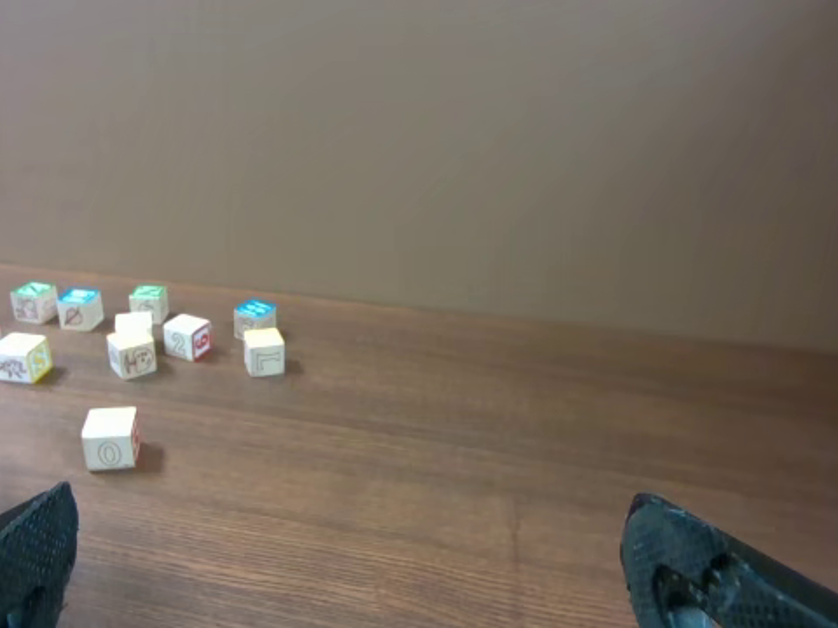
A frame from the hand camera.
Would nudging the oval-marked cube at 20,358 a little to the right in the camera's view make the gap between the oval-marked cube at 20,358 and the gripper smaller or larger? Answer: smaller
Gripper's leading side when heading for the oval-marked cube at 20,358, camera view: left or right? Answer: left
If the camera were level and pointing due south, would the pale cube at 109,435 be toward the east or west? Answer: east
